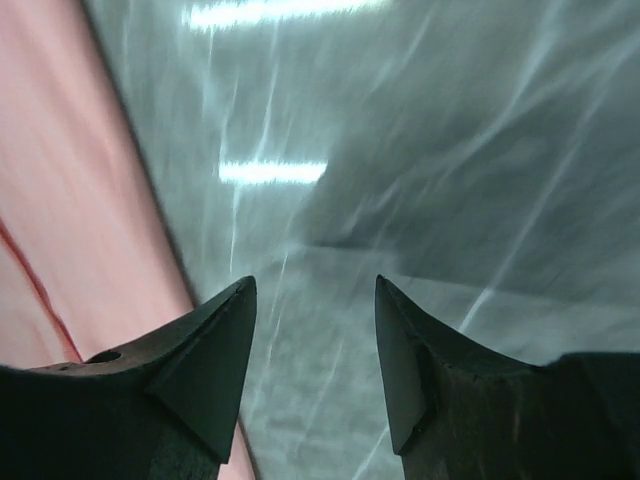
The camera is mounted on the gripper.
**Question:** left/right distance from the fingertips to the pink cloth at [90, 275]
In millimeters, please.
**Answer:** left: 132 millimetres

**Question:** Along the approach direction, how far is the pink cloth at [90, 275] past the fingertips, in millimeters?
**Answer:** about 45 millimetres

